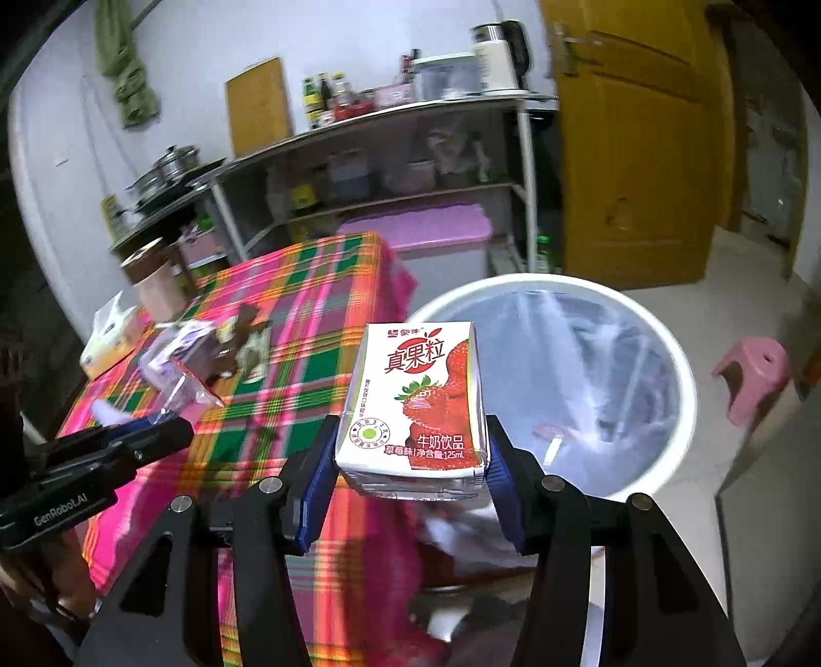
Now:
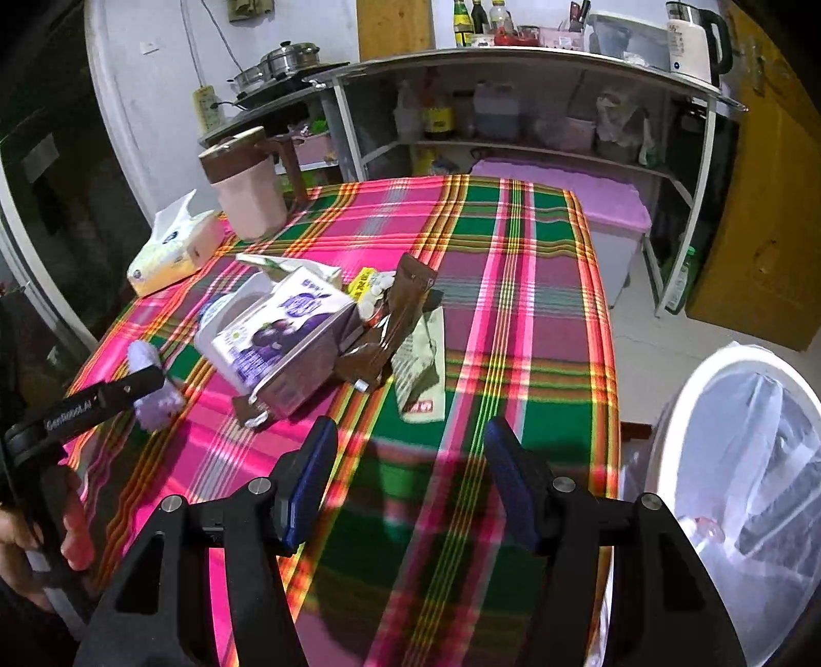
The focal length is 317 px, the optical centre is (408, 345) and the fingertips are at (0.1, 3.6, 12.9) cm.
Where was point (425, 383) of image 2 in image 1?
[254, 363]
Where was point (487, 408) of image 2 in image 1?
[286, 366]
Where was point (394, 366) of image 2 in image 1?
[239, 359]
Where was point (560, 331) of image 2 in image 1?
[334, 317]
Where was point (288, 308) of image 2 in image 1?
[184, 340]
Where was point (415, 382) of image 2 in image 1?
[248, 362]
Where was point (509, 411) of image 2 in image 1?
[297, 364]
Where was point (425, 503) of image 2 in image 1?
[252, 415]
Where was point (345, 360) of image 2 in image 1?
[214, 361]
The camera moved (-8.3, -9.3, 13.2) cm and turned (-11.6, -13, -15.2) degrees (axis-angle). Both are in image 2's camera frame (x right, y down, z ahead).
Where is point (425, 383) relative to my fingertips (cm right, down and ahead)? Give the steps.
Same point in image 1: (254, 363)
Lens distortion: small
Without the rotation = (254, 363) rotated by (11.6, 13, 15.2) degrees = (342, 270)
Parallax in y = 270 - 383 = -113 px
Pixels from centre = 270 - 345 = -75 px
Depth = (focal length * move down - pixels from centre * move ahead) / parallax = (317 * (-9.3) - (-75) * 13.2) / (-113) = (-2948.1 - (-990)) / (-113) = -1958.1 / (-113) = 17.3 cm
Right of the camera = (x - centre x) * depth / focal length = (425 - 408) * 17.3 / 317 = 0.9 cm
Down from the camera = (y - centre y) * depth / focal length = (383 - 345) * 17.3 / 317 = 2.1 cm
From the fingertips = (right, down, depth) - fingertips = (0.9, 2.1, 17.3) - (0.1, 3.6, 12.9) = (0.8, -1.5, 4.4) cm
Between the fingers? no
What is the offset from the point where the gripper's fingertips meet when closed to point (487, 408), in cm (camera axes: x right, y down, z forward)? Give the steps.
Same point in image 1: (286, 366)
Lens distortion: small
Without the rotation = (286, 366) rotated by (11.6, 13, 15.2) degrees = (369, 280)
Parallax in y = 280 - 408 = -128 px
Pixels from centre = 280 - 345 = -65 px
Depth = (focal length * move down - pixels from centre * move ahead) / parallax = (317 * (-9.3) - (-65) * 13.2) / (-128) = (-2948.1 - (-858)) / (-128) = -2090.1 / (-128) = 16.3 cm
Right of the camera ≈ 4.2 cm
Down from the camera ≈ 3.3 cm
From the fingertips = (right, down, depth) - fingertips = (4.2, 3.3, 16.3) - (0.1, 3.6, 12.9) = (4.1, -0.3, 3.4) cm
Between the fingers? no
